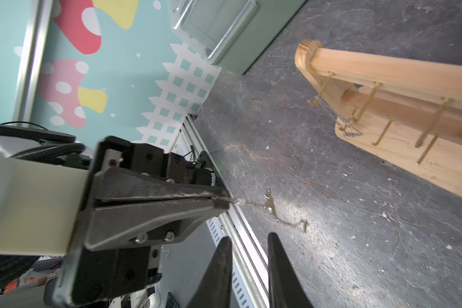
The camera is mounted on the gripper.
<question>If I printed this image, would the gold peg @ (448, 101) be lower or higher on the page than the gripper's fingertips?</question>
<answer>higher</answer>
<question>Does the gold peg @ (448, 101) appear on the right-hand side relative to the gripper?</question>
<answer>yes</answer>
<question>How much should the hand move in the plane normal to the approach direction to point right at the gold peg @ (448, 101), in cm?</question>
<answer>right 12.4 centimeters and up 6.2 centimeters</answer>
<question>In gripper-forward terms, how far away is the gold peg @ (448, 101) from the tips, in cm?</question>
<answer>about 5.1 centimeters</answer>
